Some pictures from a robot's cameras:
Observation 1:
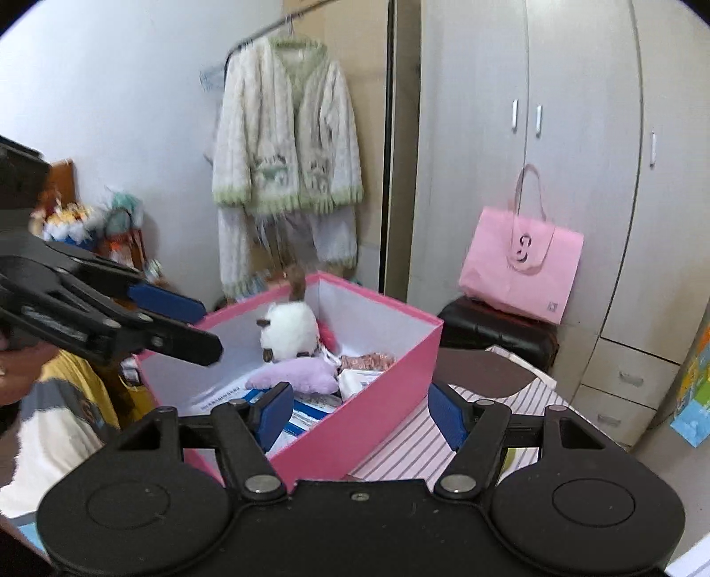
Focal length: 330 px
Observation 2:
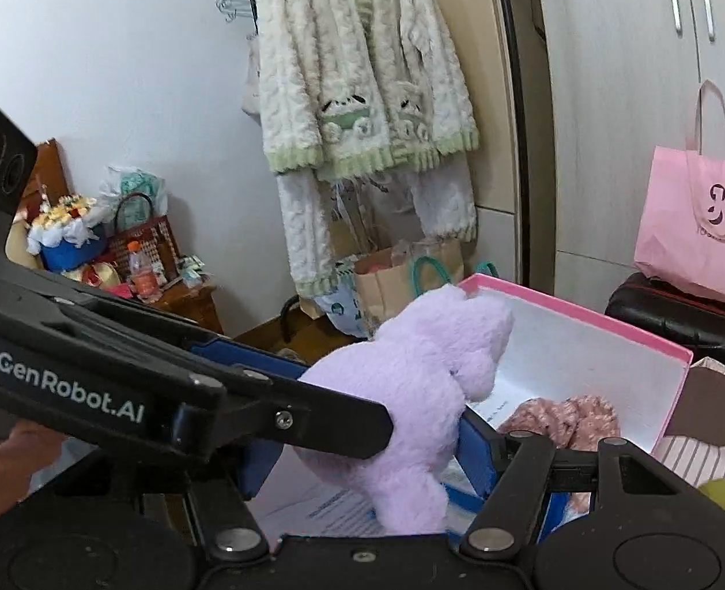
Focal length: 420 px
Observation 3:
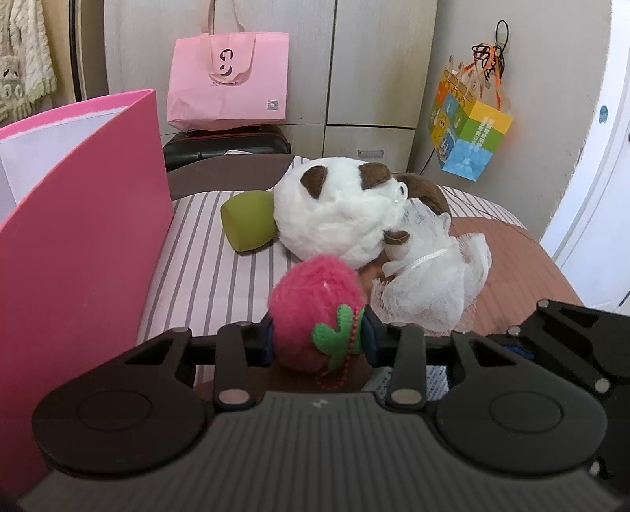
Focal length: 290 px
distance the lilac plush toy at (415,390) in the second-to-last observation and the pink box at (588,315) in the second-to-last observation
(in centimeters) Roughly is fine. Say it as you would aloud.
Twenty-two centimetres
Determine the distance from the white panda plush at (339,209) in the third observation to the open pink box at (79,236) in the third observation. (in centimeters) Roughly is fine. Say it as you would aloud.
Thirteen centimetres
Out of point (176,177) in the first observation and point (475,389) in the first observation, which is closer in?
Point (475,389) in the first observation
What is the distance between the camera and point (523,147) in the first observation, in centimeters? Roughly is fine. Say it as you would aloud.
Seventy-eight centimetres
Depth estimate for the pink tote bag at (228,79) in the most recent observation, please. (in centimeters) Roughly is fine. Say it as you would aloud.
Sixty-four centimetres
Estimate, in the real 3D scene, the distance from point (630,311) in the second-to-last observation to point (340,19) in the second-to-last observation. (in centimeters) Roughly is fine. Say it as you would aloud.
Eighty-eight centimetres
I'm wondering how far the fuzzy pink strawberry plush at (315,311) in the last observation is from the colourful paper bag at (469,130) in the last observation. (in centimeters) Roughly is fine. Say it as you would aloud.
Sixty-one centimetres
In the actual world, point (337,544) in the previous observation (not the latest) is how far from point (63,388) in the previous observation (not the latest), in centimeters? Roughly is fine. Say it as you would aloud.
Five centimetres
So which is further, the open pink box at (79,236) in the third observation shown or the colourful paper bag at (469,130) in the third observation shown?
The colourful paper bag
